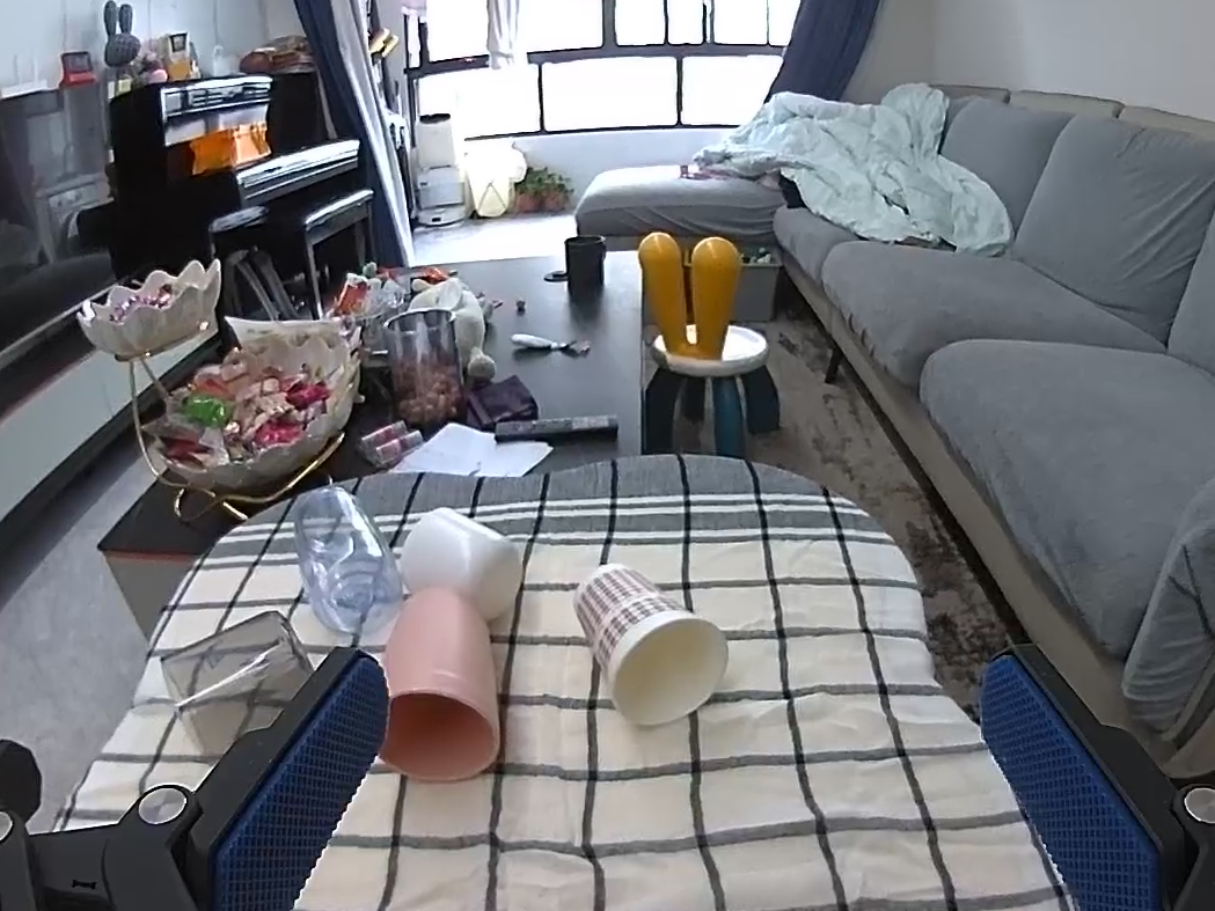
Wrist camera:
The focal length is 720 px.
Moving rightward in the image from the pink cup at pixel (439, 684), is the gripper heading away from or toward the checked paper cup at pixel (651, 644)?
Toward
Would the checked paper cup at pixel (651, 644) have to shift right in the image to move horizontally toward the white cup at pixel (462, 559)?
No
